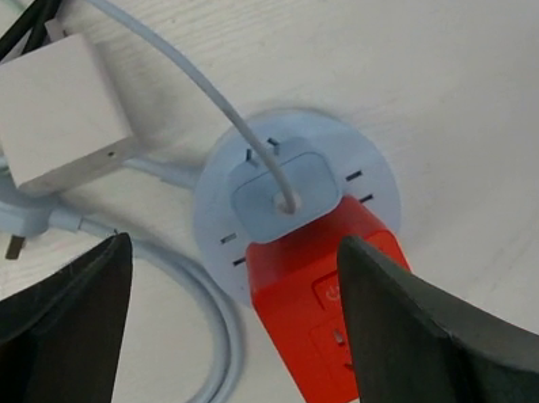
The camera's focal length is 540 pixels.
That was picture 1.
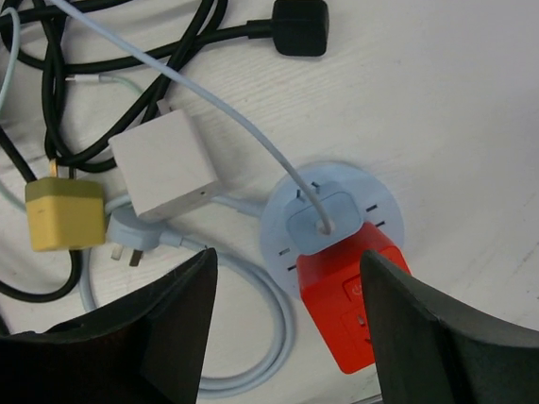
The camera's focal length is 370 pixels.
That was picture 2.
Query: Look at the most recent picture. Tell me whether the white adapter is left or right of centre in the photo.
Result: Left.
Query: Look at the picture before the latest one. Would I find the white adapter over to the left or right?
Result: Left.
